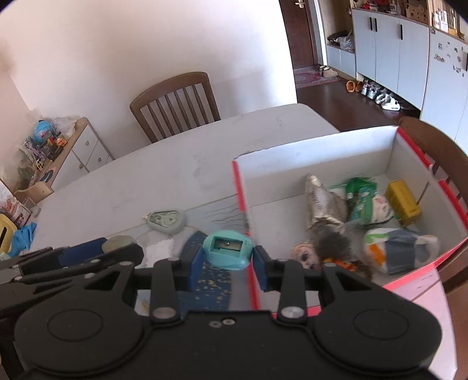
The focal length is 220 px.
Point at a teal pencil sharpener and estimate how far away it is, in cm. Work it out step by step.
Position in the image: (227, 251)
Opposite edges: (222, 268), (232, 230)
Span in pixels = sqrt((232 - 222)^2 + (268 - 230)^2) = 39 px
Physical span: about 2.7 cm
Depth = focal length * physical span / span in pixels = 220 * 2.7 / 39 = 15.2 cm
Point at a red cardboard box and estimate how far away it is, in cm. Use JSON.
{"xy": [239, 187], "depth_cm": 26.5}
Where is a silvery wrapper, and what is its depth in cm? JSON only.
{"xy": [321, 205], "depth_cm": 28.2}
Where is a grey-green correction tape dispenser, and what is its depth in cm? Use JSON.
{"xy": [167, 221], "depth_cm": 38.7}
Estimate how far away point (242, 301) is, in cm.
27.6
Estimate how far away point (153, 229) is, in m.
0.402
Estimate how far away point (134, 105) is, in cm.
98.7
